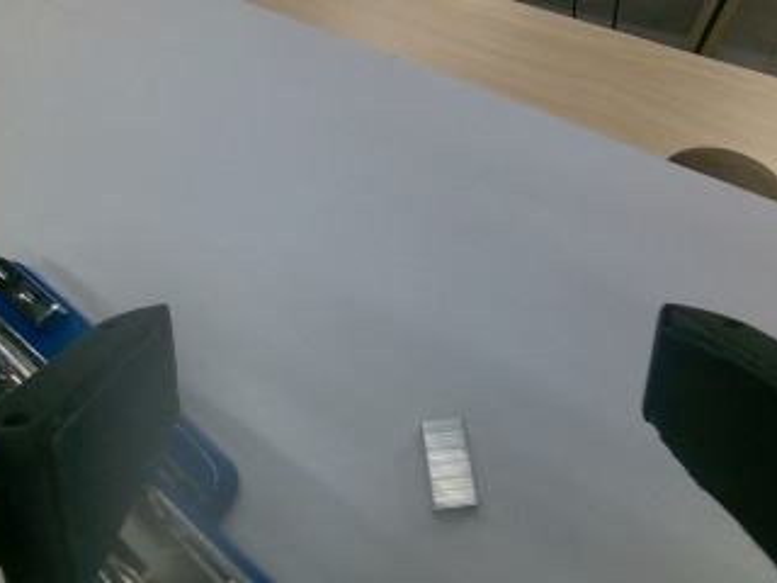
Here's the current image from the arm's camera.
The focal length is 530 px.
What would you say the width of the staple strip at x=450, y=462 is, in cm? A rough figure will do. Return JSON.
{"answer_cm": 1}
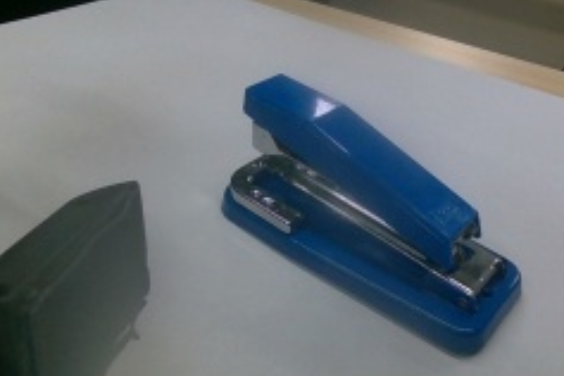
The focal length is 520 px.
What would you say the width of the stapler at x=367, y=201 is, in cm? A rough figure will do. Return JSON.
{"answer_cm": 6}
